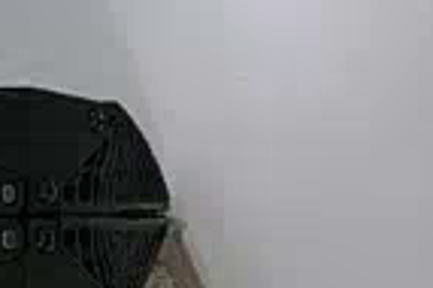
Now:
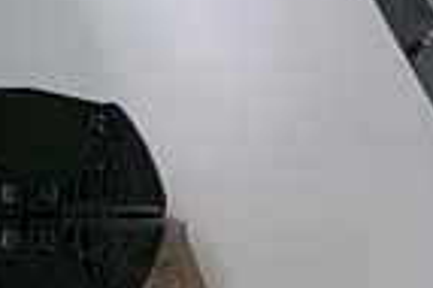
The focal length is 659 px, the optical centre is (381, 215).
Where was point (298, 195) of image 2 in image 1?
[297, 180]
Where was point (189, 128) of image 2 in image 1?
[158, 93]
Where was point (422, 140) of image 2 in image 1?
out of view
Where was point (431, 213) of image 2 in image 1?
out of view
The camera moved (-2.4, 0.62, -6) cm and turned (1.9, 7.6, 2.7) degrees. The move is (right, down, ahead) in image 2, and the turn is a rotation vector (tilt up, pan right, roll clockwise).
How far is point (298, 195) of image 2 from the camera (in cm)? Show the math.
In image 1: (297, 180)
Lens distortion: small
Without the rotation = (297, 180) rotated by (-1.9, -7.6, -2.7) degrees = (205, 207)
Parallax in x = 205 - 298 = -93 px
Pixels from centre = 205 - 381 = -176 px
Depth = (focal length * move right - pixels from centre * move ahead) / parallax = (659 * (-2.4) - (-176) * (-6)) / (-93) = (-1581.6 - 1056) / (-93) = -2637.6 / (-93) = 28.4 cm
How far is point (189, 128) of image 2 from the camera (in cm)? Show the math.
In image 1: (158, 93)
Lens distortion: small
Without the rotation = (158, 93) rotated by (-1.9, -7.6, -2.7) degrees = (52, 123)
Parallax in x = 52 - 189 = -137 px
Pixels from centre = 52 - 381 = -329 px
Depth = (focal length * move right - pixels from centre * move ahead) / parallax = (659 * (-2.4) - (-329) * (-6)) / (-137) = (-1581.6 - 1974) / (-137) = -3555.6 / (-137) = 26.0 cm
